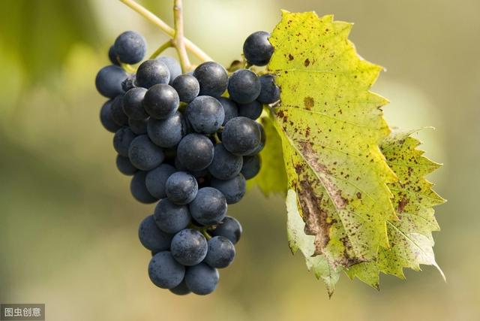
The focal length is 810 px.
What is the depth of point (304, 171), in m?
0.339
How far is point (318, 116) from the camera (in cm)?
33.3
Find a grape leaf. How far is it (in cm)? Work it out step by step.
Pixel: (332, 137)
Edges: (305, 13), (357, 261)
Span in the image = √((357 − 305)² + (261 − 13)²) = 253 px
True span ≈ 10.3 cm
Distance from the camera = focal length × true span / span in the image = 810 × 10.3 / 253 = 33.0 cm
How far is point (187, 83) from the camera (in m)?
0.330
